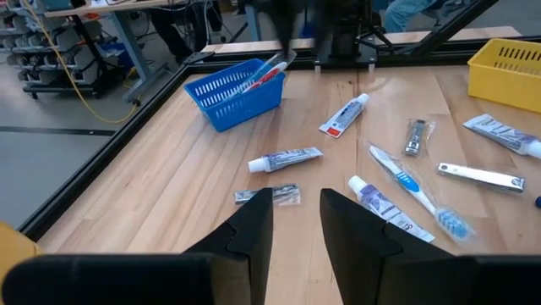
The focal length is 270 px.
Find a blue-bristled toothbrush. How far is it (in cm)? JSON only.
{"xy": [453, 224], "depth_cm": 27.2}
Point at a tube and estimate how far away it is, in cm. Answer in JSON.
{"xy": [271, 162], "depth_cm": 36.7}
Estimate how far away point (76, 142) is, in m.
2.05
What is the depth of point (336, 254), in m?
0.09
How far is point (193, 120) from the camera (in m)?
0.51
